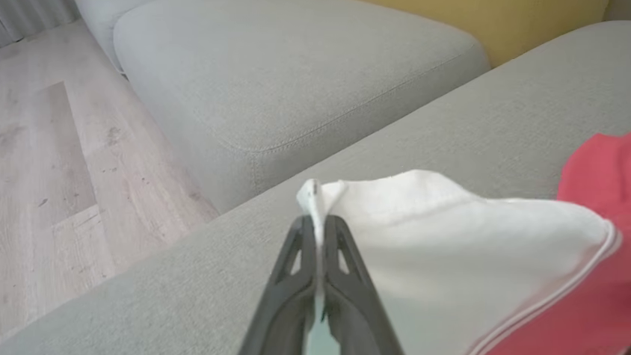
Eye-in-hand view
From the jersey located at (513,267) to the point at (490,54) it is 0.734 m.
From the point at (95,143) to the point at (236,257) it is 1.244 m.
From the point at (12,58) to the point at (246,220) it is 2.868 m.
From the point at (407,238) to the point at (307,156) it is 0.435 m.
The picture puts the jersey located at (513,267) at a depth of 0.129 m.
